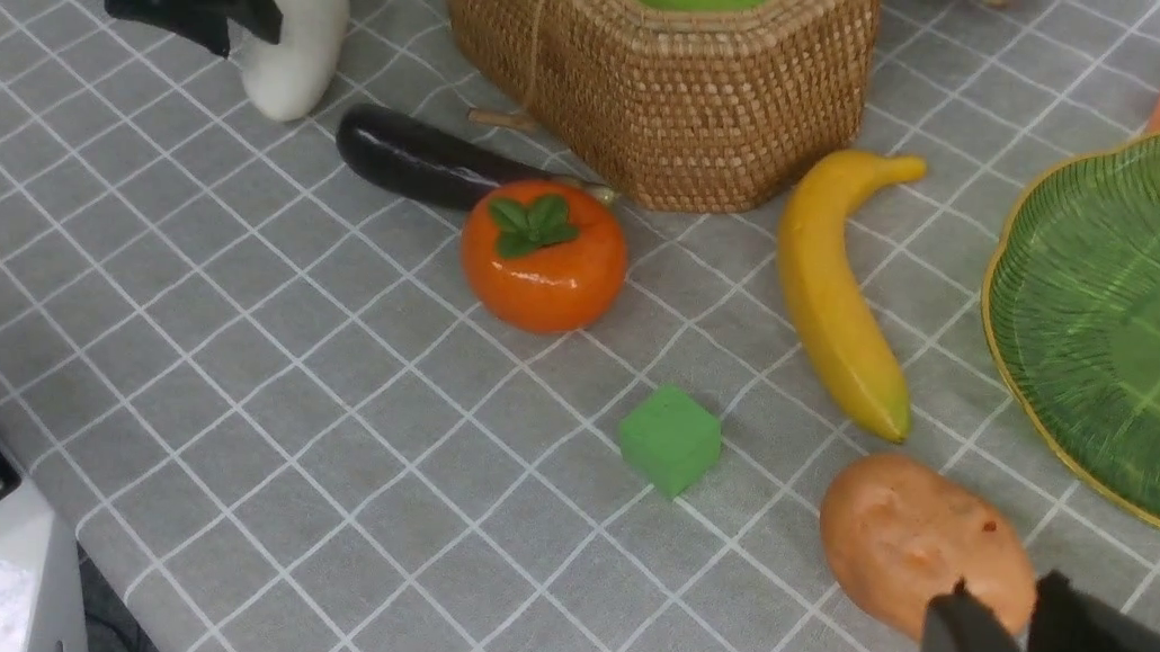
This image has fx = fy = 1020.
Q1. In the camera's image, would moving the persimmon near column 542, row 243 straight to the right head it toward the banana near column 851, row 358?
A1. yes

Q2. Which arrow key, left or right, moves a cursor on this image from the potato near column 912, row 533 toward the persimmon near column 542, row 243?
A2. left

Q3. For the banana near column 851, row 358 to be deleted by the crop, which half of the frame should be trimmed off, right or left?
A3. right

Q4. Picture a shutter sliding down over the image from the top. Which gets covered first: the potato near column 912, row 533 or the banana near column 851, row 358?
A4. the banana

